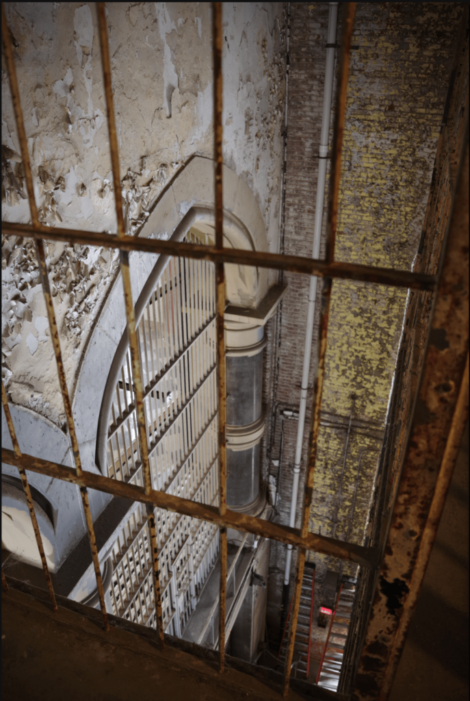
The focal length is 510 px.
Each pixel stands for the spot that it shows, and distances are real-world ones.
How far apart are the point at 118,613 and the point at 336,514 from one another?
4041 millimetres

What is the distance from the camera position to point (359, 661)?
3.95ft

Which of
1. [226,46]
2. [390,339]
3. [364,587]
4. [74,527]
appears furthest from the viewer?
[390,339]

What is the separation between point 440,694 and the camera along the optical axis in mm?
1270

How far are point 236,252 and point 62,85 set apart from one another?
1765 millimetres

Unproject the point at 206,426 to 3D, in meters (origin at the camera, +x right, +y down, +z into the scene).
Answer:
(-0.30, 0.81, 5.36)

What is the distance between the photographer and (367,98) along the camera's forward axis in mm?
5098

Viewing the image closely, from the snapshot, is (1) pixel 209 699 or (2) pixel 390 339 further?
(2) pixel 390 339

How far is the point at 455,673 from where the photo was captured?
132cm

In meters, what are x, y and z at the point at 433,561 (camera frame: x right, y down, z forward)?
(0.60, 0.64, 1.54)

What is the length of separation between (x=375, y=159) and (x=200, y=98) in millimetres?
2401

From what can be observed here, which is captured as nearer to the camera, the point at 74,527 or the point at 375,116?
the point at 74,527

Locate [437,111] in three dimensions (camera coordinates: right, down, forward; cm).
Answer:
(196, -231, 491)

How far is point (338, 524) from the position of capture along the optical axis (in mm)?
7152

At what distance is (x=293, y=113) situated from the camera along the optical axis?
5340mm

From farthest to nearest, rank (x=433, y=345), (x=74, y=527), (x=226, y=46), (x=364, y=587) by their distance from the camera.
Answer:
(x=226, y=46) > (x=74, y=527) > (x=364, y=587) > (x=433, y=345)

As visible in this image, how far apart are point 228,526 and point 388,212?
4.84 m

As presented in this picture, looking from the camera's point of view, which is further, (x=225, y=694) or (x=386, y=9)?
(x=386, y=9)

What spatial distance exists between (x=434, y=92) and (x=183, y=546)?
16.6ft

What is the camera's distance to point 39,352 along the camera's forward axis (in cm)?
241

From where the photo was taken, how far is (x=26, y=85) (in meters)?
2.06

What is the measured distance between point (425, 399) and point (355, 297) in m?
5.05

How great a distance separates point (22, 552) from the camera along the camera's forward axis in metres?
2.71
